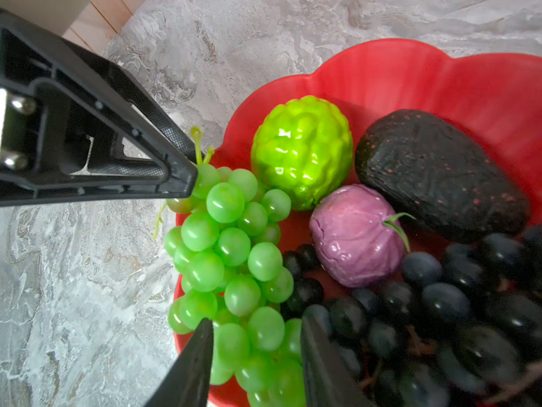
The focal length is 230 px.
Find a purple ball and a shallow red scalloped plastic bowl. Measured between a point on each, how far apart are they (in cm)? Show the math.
Purple ball: pixel (359, 248), depth ≈ 12.0 cm
Shallow red scalloped plastic bowl: pixel (519, 100), depth ≈ 12.7 cm
Gap across the image ≈ 11.9 cm
Depth gap = 12.7 − 12.0 = 0.7 cm
Distance = √(gap across the image² + depth gap²) = √(11.9² + 0.7²) = 11.9 cm
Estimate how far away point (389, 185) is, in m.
0.130
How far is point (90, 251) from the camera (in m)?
0.274
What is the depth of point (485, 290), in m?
0.101
